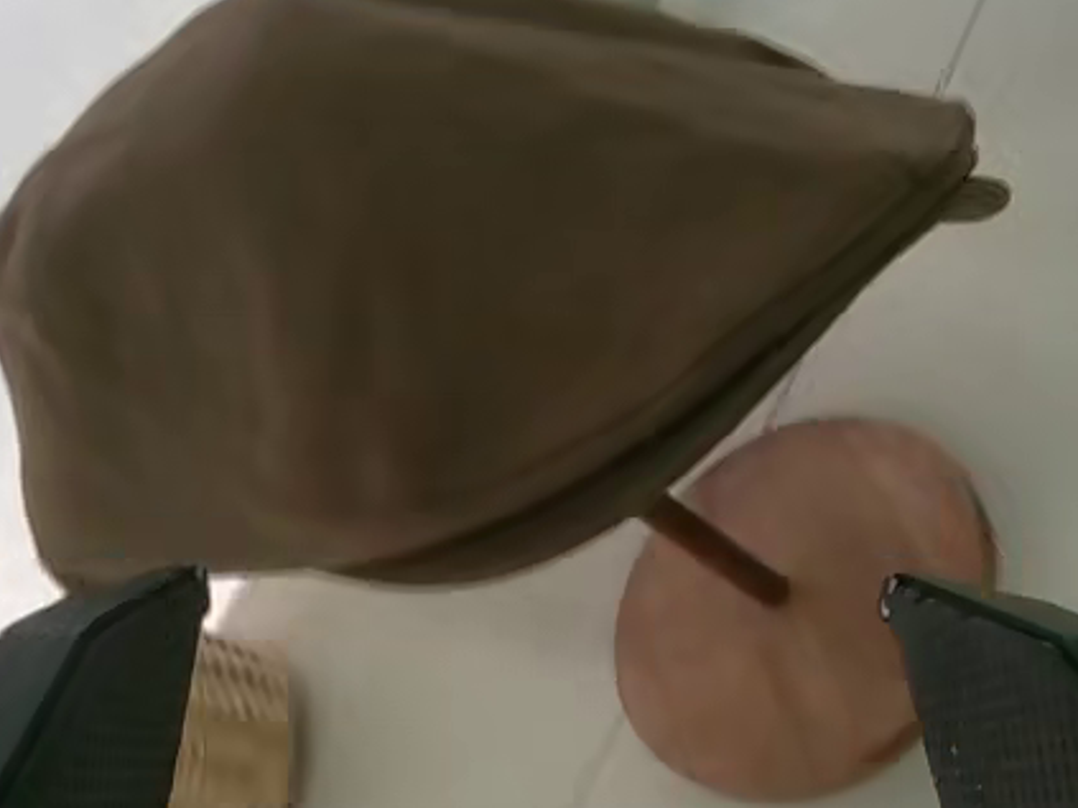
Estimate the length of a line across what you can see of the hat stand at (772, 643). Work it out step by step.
True span ≈ 13.8 cm
Endpoints: (706, 783), (878, 421)
Span in the image = √((878 - 706)² + (783 - 421)²) = 401 px
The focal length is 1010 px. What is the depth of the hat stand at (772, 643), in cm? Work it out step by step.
Depth = focal length · true span / span in the image = 1010 · 13.8 / 401 = 34.8 cm
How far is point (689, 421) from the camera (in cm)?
15.3
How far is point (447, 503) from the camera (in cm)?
16.1
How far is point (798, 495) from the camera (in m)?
0.36
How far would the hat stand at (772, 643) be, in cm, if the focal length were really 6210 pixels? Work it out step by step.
Depth = focal length · true span / span in the image = 6210 · 13.8 / 401 = 213.7 cm
